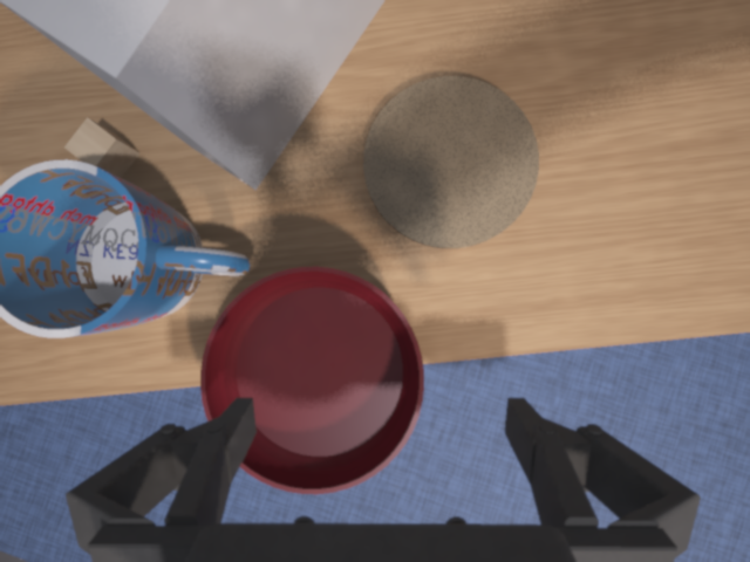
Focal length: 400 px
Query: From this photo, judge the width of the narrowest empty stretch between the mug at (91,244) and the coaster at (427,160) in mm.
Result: 71
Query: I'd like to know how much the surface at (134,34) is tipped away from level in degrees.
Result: 0
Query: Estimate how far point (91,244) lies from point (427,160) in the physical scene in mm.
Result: 187
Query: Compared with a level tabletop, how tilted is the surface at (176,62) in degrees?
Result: 90
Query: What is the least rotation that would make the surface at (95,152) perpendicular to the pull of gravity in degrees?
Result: 1
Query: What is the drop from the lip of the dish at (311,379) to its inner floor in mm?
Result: 20
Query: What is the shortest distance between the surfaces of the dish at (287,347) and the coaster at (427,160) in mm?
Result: 36
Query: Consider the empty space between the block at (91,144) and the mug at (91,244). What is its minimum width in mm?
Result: 14
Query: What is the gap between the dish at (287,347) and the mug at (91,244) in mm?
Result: 6
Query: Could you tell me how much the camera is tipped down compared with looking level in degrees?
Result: 87
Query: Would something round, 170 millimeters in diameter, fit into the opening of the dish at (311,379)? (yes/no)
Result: no
